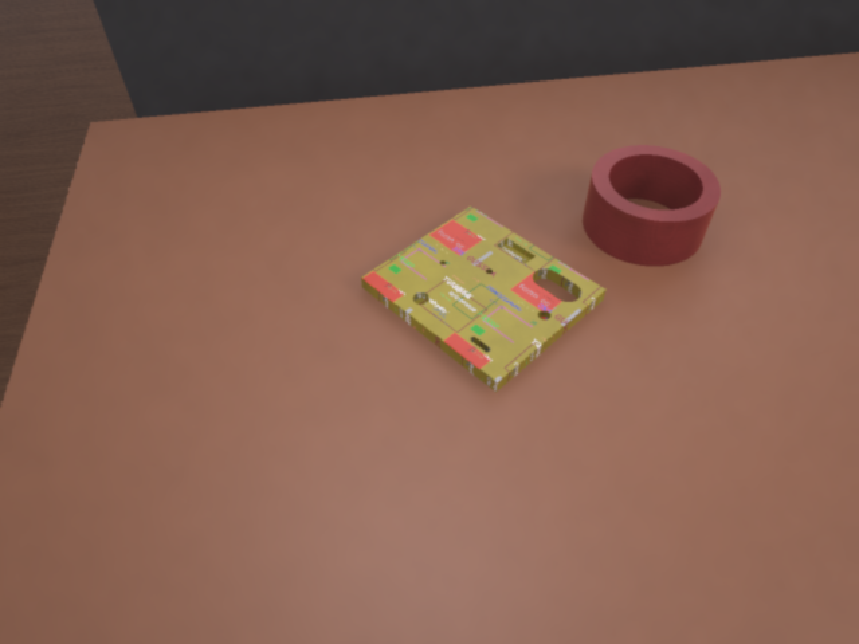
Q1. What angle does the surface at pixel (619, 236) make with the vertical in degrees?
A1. Around 0°

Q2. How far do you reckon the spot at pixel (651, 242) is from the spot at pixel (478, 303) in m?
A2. Around 0.151 m

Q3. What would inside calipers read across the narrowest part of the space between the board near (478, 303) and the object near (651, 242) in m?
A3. Around 0.046 m

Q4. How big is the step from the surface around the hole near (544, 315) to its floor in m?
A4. Around 0.007 m

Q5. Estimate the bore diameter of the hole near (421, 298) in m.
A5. Around 0.013 m

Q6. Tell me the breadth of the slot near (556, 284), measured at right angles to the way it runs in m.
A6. Around 0.022 m

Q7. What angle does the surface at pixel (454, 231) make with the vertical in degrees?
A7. Around 90°

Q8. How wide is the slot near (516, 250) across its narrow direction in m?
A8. Around 0.013 m

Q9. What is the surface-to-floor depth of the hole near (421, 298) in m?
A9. Around 0.007 m

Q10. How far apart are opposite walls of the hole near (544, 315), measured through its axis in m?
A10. Around 0.010 m

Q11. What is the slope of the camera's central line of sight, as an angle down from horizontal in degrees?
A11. Around 49°

